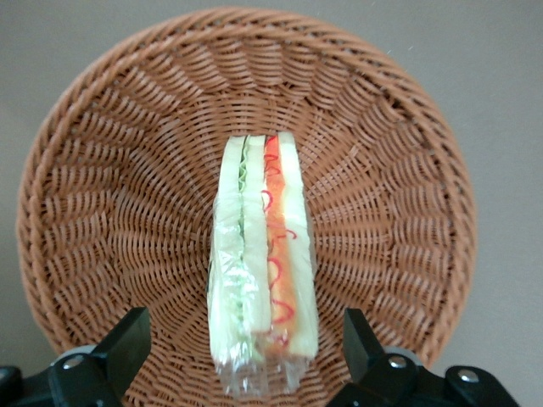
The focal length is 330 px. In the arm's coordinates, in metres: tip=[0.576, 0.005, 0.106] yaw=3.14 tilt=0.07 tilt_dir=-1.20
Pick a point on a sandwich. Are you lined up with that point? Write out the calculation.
Sandwich: at (262, 271)
Spot straight below the gripper: (249, 313)
Offset right in the picture ≈ 0.008 m
Offset up in the picture ≈ 0.023 m
Picture right, in the arm's axes = (cos(yaw), sin(yaw)) = (cos(3.14), sin(3.14)) = (-1.000, 0.002)
Picture up, in the arm's axes = (-sin(yaw), cos(yaw)) = (-0.002, -1.000)
Move = offset right · picture right + offset up · picture up = 0.008 · (-1.000, 0.002) + 0.023 · (-0.002, -1.000) = (-0.008, -0.023) m
New position = tip + move = (0.576, 0.005) + (-0.008, -0.023) = (0.568, -0.018) m
Length of the move = √((-0.008)² + (-0.023)²) = 0.024 m
Lined up (within 0.02 m)? 0.024 ≥ 0.02, so no
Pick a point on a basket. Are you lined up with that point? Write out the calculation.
Basket: at (102, 212)
Spot straight below the gripper: (249, 313)
Offset right in the picture ≈ -0.120 m
Offset up in the picture ≈ 0.041 m
Picture right, in the arm's axes = (cos(yaw), sin(yaw)) = (cos(3.14), sin(3.14)) = (-1.000, 0.002)
Picture up, in the arm's axes = (-sin(yaw), cos(yaw)) = (-0.002, -1.000)
Move = offset right · picture right + offset up · picture up = -0.120 · (-1.000, 0.002) + 0.041 · (-0.002, -1.000) = (0.120, -0.041) m
New position = tip + move = (0.576, 0.005) + (0.120, -0.041) = (0.696, -0.036) m
Length of the move = √(0.120² + (-0.041)²) = 0.127 m
Lined up (within 0.02 m)? 0.127 ≥ 0.02, so no
